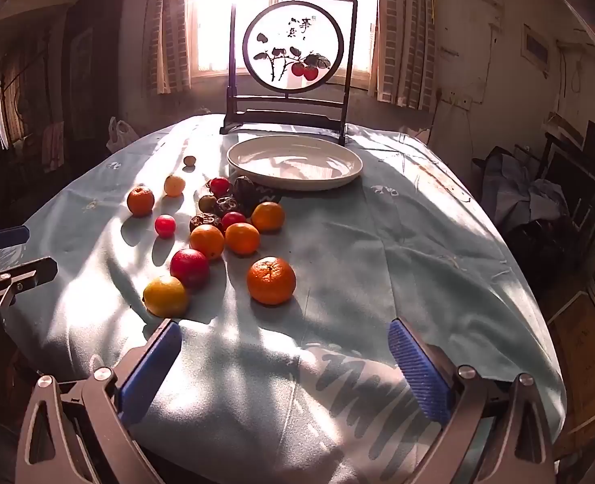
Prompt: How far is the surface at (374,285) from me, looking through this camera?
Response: The camera sees the surface at (374,285) at a depth of 24.9 cm.

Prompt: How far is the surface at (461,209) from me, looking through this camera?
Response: The camera sees the surface at (461,209) at a depth of 40.4 cm.

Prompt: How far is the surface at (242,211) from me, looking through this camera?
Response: The camera sees the surface at (242,211) at a depth of 32.9 cm.

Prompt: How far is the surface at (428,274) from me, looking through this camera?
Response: The camera sees the surface at (428,274) at a depth of 25.8 cm.

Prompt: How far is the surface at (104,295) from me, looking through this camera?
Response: The camera sees the surface at (104,295) at a depth of 20.1 cm.

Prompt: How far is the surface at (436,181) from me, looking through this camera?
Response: The camera sees the surface at (436,181) at a depth of 48.3 cm.

